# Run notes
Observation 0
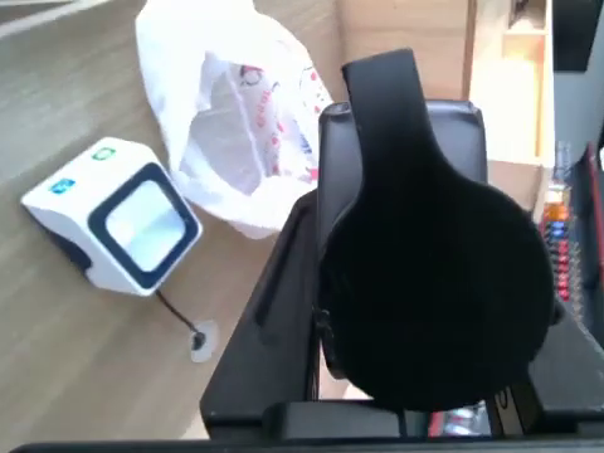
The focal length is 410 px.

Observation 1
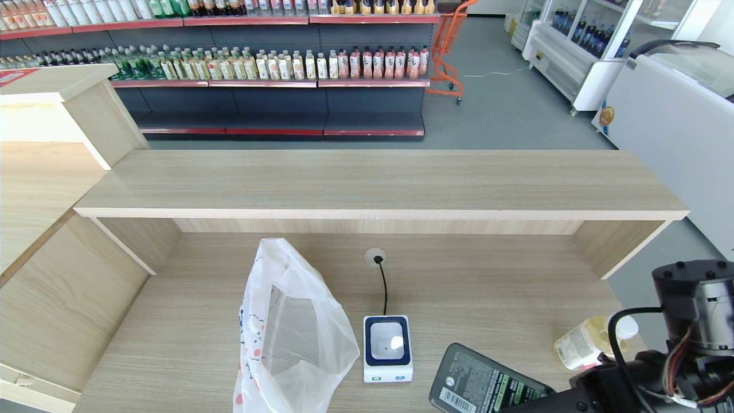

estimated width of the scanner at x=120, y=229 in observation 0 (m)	0.10
